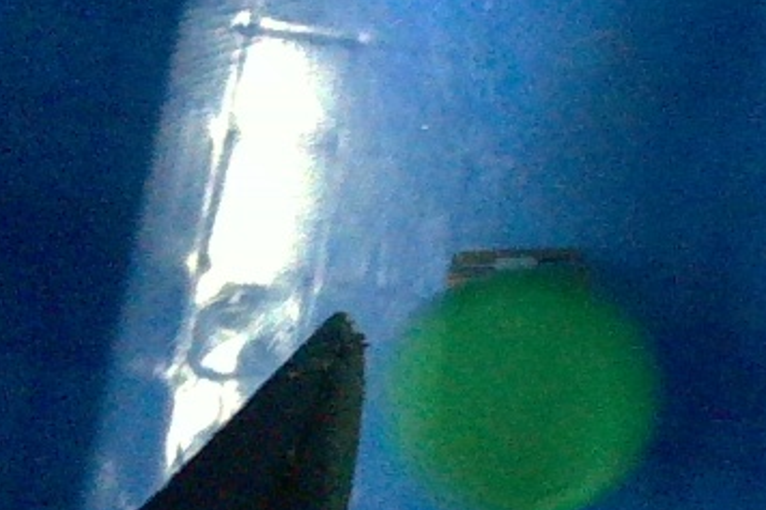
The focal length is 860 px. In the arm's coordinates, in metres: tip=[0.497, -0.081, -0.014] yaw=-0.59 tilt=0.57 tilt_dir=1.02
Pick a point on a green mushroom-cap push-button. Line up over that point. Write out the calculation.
Green mushroom-cap push-button: pixel (523, 394)
Where the gripper would land: (575, 322)
Gap right in the image: about -0.007 m
Gap up in the image: about -0.009 m
Image right, in the arm's axes = (cos(yaw), sin(yaw)) = (cos(-0.59), sin(-0.59)) = (0.831, -0.556)
Image up, in the arm's axes = (-sin(yaw), cos(yaw)) = (0.556, 0.831)
Move = gap right * image right + gap up * image up = -0.007 * (0.831, -0.556) + (-0.009) * (0.556, 0.831) = (-0.011, -0.004) m
Goal = tip + move = (0.497, -0.081) + (-0.011, -0.004) = (0.486, -0.085) m
Length of the move = sqrt((-0.011)^2 + (-0.004)^2) = 0.012 m
Lined up already (within 0.02 m)? 0.012 < 0.02, so yes
